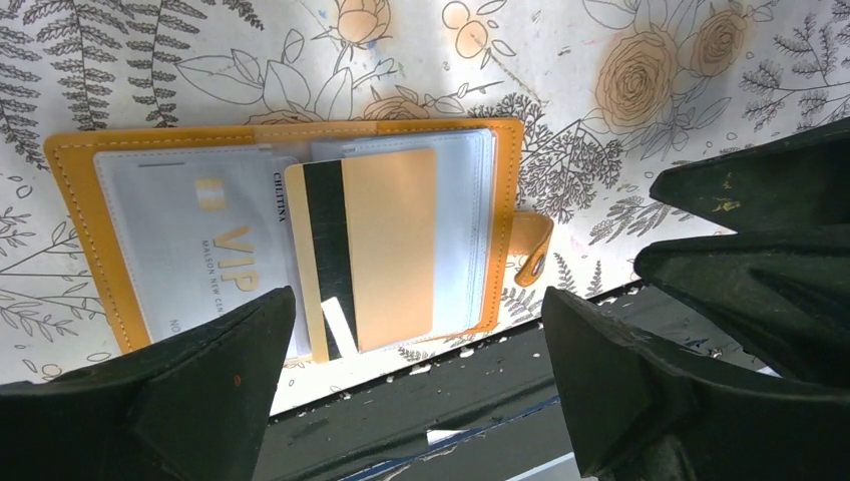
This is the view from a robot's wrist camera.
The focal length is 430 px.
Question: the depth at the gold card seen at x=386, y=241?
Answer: About 17.7 centimetres.

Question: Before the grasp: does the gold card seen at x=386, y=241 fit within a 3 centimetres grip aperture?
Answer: No.

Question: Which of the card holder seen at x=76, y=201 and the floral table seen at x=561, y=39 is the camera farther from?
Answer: The floral table.

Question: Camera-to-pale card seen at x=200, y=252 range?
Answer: About 16.0 centimetres.

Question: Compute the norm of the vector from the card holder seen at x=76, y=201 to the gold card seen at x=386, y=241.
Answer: About 10.6 centimetres.

